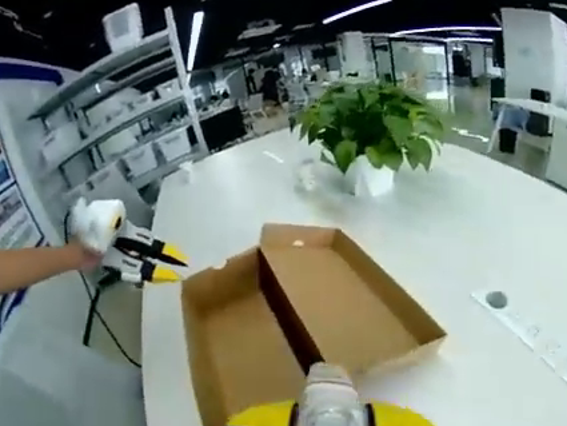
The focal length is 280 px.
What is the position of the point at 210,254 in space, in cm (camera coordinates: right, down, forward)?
(-18.4, 9.7, 68.1)

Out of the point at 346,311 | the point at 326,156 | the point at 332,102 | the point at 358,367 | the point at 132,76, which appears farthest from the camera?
the point at 132,76

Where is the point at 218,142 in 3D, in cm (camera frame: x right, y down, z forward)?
(-67.1, -73.0, 275.2)

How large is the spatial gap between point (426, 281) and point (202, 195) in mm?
878

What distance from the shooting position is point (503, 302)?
0.335 meters

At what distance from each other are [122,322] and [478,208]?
7.235 ft

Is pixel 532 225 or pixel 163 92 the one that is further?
pixel 163 92

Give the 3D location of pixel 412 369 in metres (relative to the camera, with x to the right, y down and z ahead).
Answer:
(0.167, 0.202, 0.298)

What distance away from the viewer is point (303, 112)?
70.4 centimetres

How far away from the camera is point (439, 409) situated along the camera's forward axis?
23.6 centimetres

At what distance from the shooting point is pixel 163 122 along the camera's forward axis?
4456 millimetres

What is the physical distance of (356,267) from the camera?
1.530 ft

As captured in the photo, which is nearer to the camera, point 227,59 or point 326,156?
point 326,156

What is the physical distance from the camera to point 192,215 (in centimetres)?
92.7

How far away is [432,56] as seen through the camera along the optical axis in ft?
15.774

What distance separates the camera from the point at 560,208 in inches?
19.41

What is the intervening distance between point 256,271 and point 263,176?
60.7 centimetres

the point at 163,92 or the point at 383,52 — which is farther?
the point at 383,52

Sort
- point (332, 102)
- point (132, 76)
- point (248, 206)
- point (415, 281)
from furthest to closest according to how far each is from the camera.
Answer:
point (132, 76) > point (248, 206) > point (332, 102) > point (415, 281)

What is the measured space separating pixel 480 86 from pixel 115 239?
20.824 ft

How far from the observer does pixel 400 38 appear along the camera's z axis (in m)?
4.927

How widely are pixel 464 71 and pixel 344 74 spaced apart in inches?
103.74

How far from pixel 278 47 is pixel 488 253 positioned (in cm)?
650.7
